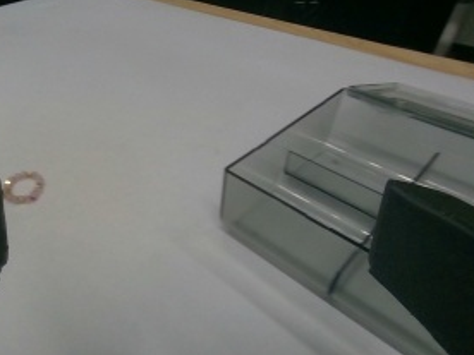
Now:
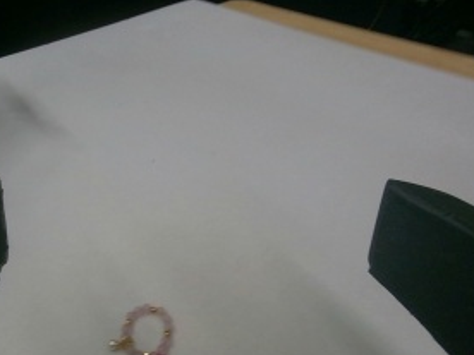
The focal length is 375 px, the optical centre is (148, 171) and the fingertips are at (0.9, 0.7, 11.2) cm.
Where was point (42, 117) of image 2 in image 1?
out of view
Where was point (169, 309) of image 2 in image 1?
[42, 173]
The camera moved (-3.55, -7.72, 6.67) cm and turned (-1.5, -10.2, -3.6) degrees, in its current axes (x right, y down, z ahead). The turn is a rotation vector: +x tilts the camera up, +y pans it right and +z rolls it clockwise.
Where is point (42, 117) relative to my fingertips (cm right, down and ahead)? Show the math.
In image 1: out of view, so can't triangulate
Depth by eye ≈ 34.7 cm
Right of the camera = (x - centre x) · depth / focal length = (42 - 148) · 34.7 / 375 = -9.8 cm
Down from the camera = (y - centre y) · depth / focal length = (117 - 171) · 34.7 / 375 = -5.0 cm
From the fingertips = (right, down, depth) - fingertips = (-9.8, -5.0, 34.7) - (0.9, 0.7, 11.2) = (-10.7, -5.7, 23.5) cm
Would the fingertips close on that exact spot? no
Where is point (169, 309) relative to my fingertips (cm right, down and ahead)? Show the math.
In image 1: (42, 173)
Lens distortion: small
Without the rotation = (42, 173) rotated by (1.5, 10.2, 3.6) degrees = (112, 159)
Parallax in y = 159 - 309 = -150 px
Pixels from centre = 159 - 171 = -12 px
Depth = (focal length · move down - pixels from centre · move ahead) / parallax = (375 · (-7.72) - (-12) · 6.67) / (-150) = (-2895 - (-80.04)) / (-150) = -2814.96 / (-150) = 18.8 cm
Right of the camera = (x - centre x) · depth / focal length = (169 - 148) · 18.8 / 375 = 1.1 cm
Down from the camera = (y - centre y) · depth / focal length = (309 - 171) · 18.8 / 375 = 6.9 cm
From the fingertips = (right, down, depth) - fingertips = (1.1, 6.9, 18.8) - (0.9, 0.7, 11.2) = (0.2, 6.2, 7.6) cm
Would the fingertips close on that exact spot? no
